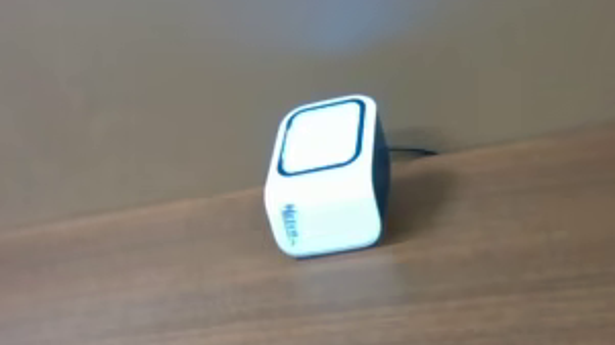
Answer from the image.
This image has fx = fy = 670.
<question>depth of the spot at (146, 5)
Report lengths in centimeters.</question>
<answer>about 64.1 cm</answer>
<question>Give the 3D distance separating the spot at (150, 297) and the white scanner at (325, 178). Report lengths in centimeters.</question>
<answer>about 18.0 cm</answer>
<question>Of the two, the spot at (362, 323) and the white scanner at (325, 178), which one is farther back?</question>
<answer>the white scanner at (325, 178)</answer>
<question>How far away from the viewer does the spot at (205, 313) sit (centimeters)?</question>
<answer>about 51.3 cm</answer>
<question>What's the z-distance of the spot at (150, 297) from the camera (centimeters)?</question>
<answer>about 56.4 cm</answer>
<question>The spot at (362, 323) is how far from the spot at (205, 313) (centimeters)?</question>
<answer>about 13.6 cm</answer>
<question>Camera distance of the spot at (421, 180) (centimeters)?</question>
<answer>about 59.9 cm</answer>
